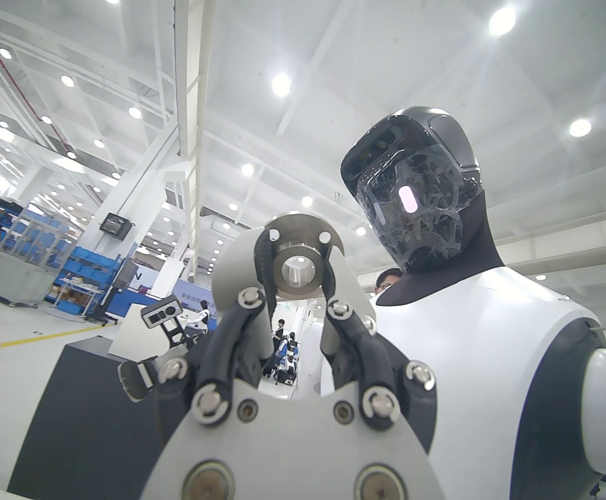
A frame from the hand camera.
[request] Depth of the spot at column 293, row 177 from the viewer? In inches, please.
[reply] 179.3
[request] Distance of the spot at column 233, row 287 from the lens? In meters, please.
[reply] 0.102
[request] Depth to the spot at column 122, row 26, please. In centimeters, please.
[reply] 291.0
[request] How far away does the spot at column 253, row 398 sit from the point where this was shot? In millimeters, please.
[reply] 62
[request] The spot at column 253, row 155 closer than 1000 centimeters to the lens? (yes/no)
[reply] yes
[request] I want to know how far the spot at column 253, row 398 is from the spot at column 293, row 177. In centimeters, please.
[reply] 475.6
